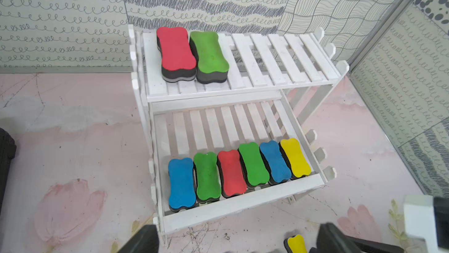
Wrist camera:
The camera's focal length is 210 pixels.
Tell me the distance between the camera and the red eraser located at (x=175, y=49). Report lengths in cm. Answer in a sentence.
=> It's 24.2 cm away.
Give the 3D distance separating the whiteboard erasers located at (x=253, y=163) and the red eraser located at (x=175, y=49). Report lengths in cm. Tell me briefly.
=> Somewhere around 20.8 cm.
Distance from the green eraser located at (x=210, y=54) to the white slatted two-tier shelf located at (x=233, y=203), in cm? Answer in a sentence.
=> The distance is about 20.8 cm.
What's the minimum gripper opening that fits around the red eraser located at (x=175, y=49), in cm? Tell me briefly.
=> Somewhere near 3.4 cm.
